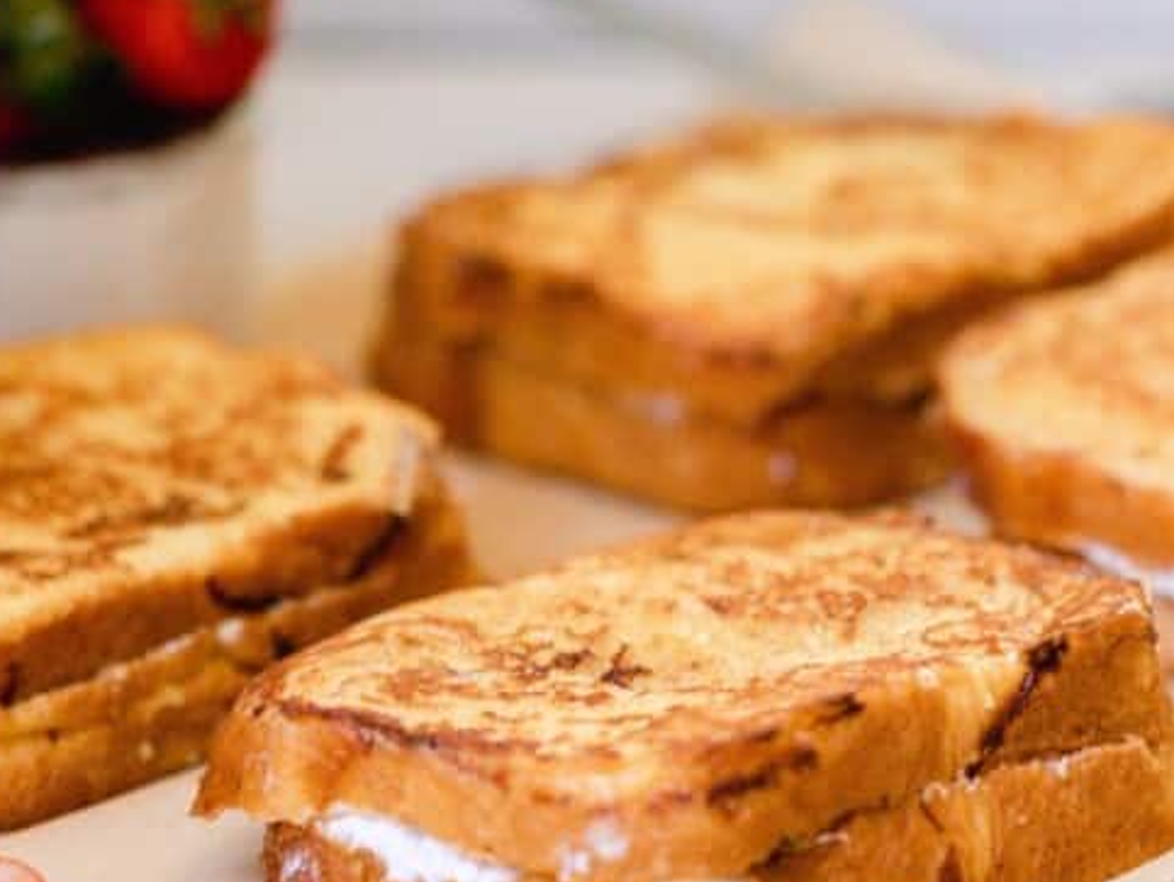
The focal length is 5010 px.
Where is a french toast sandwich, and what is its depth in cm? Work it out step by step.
Location: (719, 729)
Edges: (203, 773), (1170, 707)
Span in pixels = sqrt((1170 - 203)^2 + (773 - 707)^2) = 969 px
Physical span ≈ 12.8 cm
Distance from the camera = focal length * physical span / span in pixels = 5010 * 12.8 / 969 = 66.2 cm
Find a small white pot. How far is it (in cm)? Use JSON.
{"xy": [1, 244], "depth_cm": 81.9}
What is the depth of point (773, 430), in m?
0.81
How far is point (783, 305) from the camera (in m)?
0.82
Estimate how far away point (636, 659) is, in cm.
68.3
